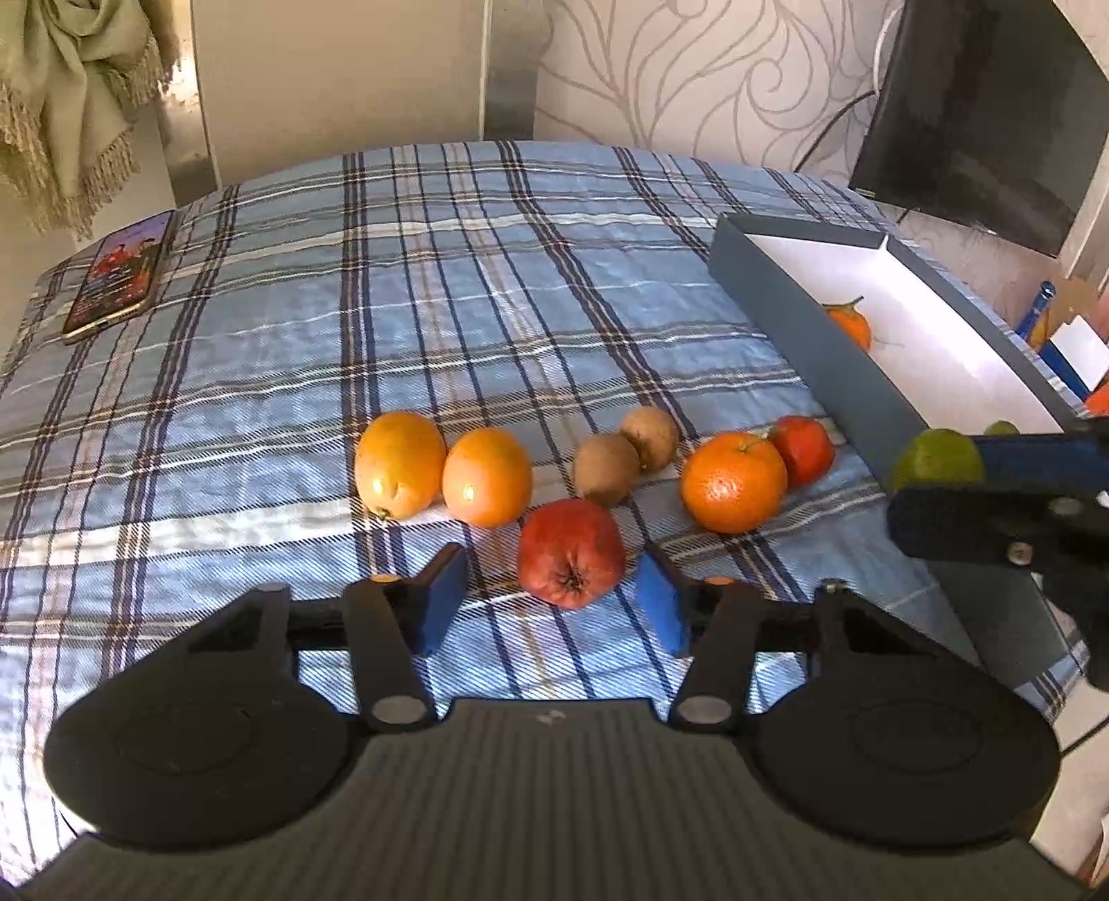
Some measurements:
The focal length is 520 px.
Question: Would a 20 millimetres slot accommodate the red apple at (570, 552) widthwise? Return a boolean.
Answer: false

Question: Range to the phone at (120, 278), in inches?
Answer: The camera is 10.2 inches from the phone at (120, 278).

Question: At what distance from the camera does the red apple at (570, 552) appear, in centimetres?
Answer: I'd estimate 14.3 centimetres.

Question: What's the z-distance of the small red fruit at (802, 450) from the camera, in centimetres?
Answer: I'd estimate 18.4 centimetres.

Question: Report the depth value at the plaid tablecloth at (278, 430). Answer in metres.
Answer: 0.195 metres, roughly.

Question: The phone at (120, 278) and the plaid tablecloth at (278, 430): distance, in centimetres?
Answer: Close to 23.3 centimetres.

